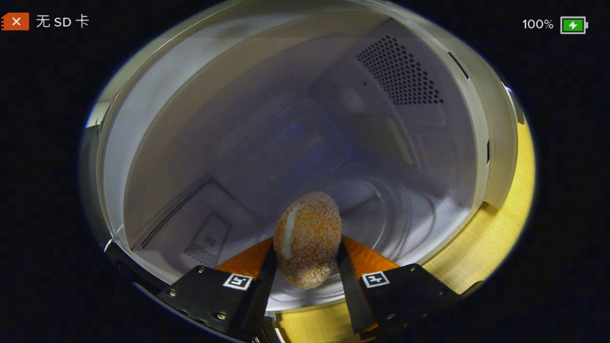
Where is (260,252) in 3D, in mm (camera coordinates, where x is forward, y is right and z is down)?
(105, -36, 71)

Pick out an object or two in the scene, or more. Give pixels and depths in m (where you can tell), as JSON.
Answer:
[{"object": "crumb-coated food", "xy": [308, 238], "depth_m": 0.106}, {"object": "turntable", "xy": [381, 224]}]

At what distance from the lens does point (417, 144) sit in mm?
116

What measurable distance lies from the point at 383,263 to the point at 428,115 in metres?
0.127

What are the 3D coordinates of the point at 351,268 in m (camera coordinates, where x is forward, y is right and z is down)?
(0.080, 0.031, 0.071)

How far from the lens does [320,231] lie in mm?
109

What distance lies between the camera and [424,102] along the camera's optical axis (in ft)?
0.235

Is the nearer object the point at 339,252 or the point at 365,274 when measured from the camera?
the point at 365,274

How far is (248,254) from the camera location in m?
0.101

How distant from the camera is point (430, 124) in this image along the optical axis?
82 mm

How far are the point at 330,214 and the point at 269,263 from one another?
0.217ft

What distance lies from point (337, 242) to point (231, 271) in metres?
0.085

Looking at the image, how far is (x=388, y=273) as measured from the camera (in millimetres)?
61

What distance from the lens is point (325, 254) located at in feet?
0.342

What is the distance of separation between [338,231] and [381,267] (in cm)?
5.1

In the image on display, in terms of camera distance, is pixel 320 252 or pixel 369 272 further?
pixel 320 252

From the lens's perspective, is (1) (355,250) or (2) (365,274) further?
(1) (355,250)

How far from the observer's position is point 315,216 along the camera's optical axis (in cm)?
11.4
